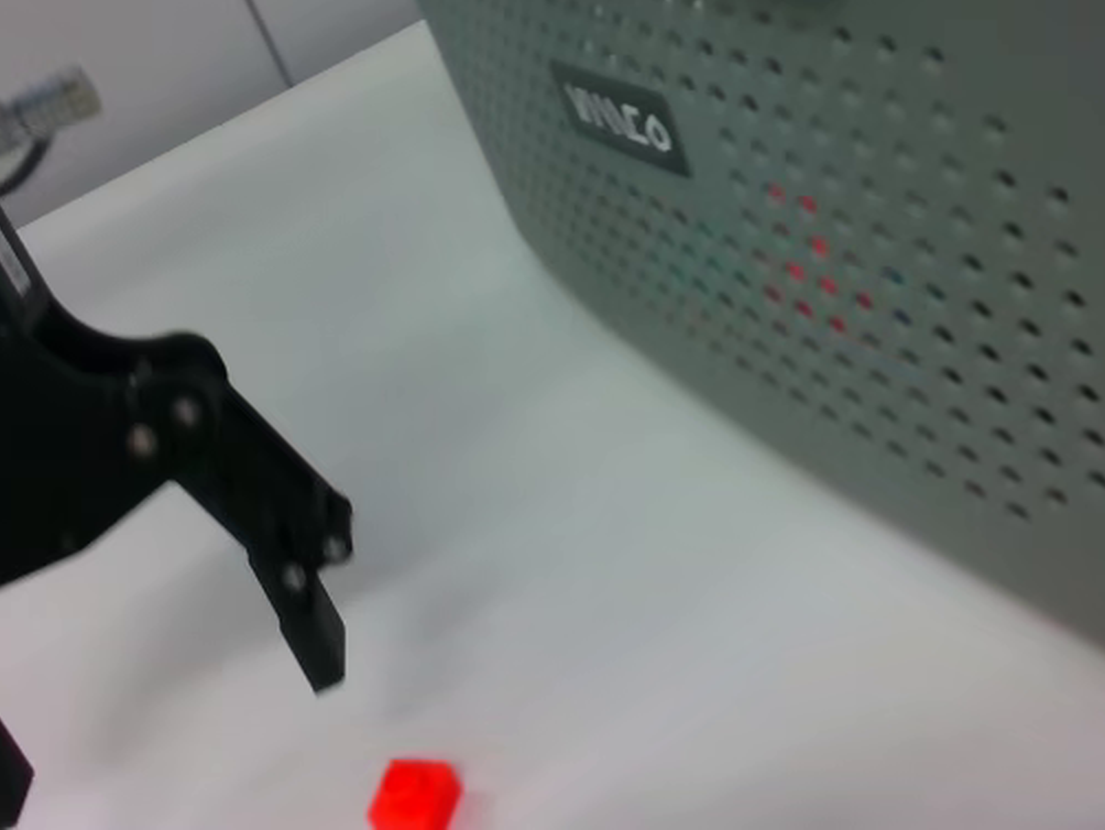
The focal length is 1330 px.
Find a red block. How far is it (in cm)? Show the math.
Location: (419, 795)
Opposite edges: (377, 794), (458, 794)
Size in the image = 458 − 377 = 81 px
Physical size ≈ 1.8 cm
Distance from the camera = focal length × physical size ÷ size in the image = 1330 × 1.8 ÷ 81 = 29.6 cm
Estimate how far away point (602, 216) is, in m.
0.358
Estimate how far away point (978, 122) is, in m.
0.207
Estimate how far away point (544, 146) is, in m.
0.369
